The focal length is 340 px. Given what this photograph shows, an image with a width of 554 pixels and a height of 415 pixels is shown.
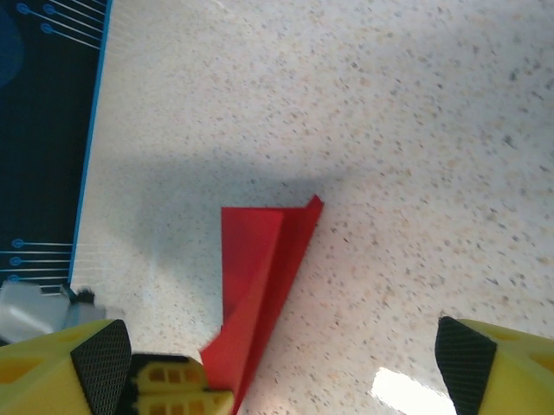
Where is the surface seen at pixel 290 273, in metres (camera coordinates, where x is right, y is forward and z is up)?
(0.009, 0.241, -0.044)

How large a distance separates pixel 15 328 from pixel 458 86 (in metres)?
0.247

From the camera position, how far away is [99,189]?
60.6 cm

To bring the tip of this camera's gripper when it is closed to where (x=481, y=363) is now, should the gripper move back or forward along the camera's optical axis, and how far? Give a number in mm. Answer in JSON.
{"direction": "back", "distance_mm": 19}

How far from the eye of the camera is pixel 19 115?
0.655 m

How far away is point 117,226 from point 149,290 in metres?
0.158

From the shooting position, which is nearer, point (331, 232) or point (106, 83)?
point (331, 232)

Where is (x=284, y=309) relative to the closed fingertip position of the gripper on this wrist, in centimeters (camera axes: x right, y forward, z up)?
(0.3, 16.3, -4.0)

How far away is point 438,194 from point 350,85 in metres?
0.099

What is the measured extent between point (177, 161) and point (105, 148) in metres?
0.287

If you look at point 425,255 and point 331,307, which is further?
point 331,307

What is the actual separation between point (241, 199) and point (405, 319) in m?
0.172

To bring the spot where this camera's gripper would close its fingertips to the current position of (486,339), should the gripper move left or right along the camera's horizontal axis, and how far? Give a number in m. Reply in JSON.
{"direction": "right", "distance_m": 0.045}

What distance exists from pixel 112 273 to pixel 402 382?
469mm

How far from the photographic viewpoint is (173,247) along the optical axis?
389 mm

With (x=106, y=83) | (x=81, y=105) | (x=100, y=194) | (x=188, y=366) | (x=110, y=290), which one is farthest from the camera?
(x=81, y=105)

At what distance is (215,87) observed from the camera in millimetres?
356

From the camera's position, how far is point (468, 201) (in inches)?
6.76

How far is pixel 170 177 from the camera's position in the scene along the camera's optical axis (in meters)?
0.411

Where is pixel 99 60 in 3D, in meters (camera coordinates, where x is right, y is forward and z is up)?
(-0.388, 0.727, 0.326)

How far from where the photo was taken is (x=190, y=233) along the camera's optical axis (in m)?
0.365

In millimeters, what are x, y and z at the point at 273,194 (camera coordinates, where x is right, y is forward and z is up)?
(-4, 277, 14)

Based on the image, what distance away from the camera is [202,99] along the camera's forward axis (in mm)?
375

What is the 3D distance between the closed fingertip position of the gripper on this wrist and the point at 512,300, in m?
0.123

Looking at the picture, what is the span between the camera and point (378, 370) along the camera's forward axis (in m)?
0.198

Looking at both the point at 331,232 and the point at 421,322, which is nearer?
the point at 421,322

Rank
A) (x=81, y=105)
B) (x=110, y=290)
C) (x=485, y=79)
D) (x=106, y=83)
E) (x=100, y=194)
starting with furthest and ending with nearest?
(x=81, y=105) > (x=106, y=83) > (x=100, y=194) > (x=110, y=290) > (x=485, y=79)
